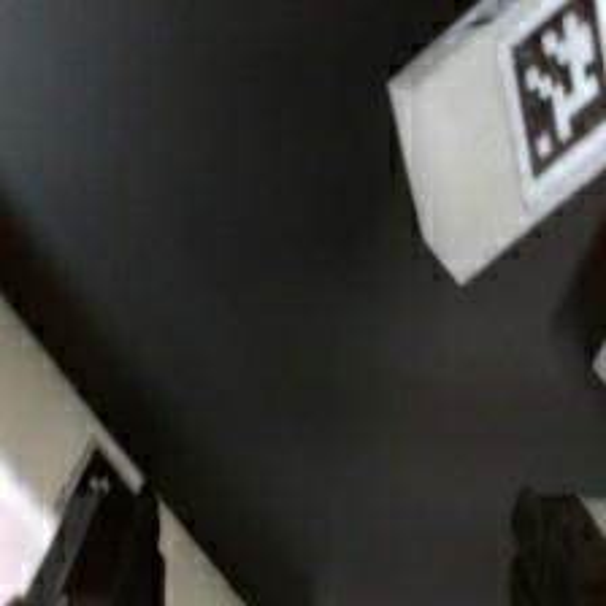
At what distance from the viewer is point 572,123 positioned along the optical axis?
101mm

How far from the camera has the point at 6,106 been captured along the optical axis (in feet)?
0.403

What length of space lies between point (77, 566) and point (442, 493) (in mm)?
119

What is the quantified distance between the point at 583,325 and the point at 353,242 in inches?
3.15

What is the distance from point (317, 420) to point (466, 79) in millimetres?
76

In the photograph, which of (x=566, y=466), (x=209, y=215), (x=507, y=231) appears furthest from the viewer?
(x=566, y=466)

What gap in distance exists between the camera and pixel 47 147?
12.5cm

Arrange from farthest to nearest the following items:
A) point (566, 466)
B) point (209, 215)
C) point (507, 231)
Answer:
point (566, 466) > point (209, 215) > point (507, 231)

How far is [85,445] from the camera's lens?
0.432 feet

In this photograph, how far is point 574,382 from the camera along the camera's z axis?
147 mm

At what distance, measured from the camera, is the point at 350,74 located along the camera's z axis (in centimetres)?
12.7

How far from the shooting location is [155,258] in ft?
0.434

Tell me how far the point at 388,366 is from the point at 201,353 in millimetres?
61

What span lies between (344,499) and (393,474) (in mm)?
18

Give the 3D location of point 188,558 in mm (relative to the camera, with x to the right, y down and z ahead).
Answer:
(-40, 49, 144)

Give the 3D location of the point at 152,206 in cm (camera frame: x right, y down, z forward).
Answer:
(-4.7, -1.6, 13.0)

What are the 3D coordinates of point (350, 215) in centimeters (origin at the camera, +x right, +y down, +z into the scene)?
(1.3, -1.5, 13.3)

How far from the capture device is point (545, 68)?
9.9 cm

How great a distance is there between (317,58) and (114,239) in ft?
0.225

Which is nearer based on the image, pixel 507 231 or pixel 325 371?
pixel 507 231

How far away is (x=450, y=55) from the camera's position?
0.101 meters
